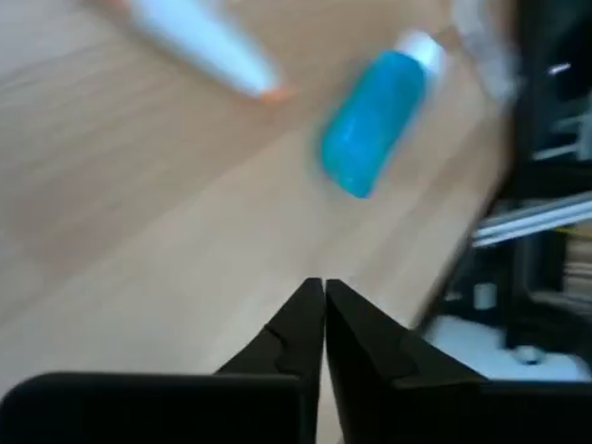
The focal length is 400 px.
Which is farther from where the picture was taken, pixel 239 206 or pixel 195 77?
pixel 239 206

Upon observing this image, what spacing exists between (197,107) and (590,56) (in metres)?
0.419

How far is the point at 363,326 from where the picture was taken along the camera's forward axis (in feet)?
0.251

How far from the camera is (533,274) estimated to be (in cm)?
55.4

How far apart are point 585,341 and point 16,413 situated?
2.129 ft

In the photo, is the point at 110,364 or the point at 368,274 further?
the point at 368,274

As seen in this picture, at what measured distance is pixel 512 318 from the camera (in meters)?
0.560

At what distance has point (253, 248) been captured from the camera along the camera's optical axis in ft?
0.502

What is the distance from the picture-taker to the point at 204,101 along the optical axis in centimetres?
12.5

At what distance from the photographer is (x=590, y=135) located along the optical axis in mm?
421

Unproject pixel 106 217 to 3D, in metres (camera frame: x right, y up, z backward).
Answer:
(-0.051, 0.001, -0.105)

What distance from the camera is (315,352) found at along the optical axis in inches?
2.60

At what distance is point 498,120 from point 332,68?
0.309 meters

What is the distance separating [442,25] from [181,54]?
0.211 m

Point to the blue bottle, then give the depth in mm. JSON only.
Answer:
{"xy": [376, 104], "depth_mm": 195}

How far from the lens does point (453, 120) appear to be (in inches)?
12.03

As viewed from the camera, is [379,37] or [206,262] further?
[379,37]

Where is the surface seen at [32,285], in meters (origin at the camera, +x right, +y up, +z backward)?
(-0.064, -0.015, -0.094)
